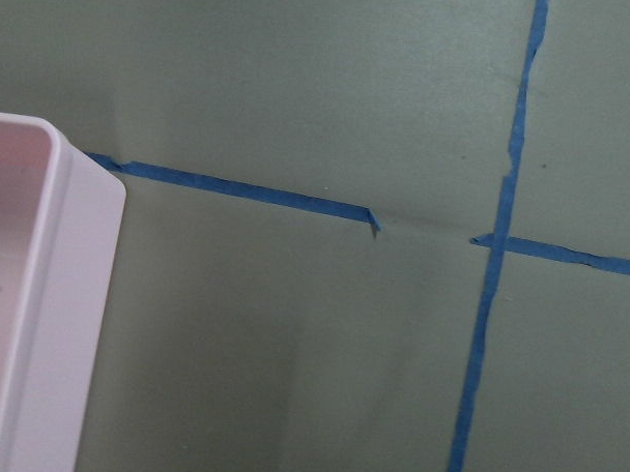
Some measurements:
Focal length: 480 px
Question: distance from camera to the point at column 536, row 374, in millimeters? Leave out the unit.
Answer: 318

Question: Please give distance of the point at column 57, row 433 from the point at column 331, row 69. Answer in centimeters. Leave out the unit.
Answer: 29.1

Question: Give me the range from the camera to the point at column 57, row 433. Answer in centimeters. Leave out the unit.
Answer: 28.4

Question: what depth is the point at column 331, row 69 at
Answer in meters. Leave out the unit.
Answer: 0.340

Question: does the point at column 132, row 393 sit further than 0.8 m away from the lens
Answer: No

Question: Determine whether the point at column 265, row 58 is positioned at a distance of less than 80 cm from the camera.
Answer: Yes

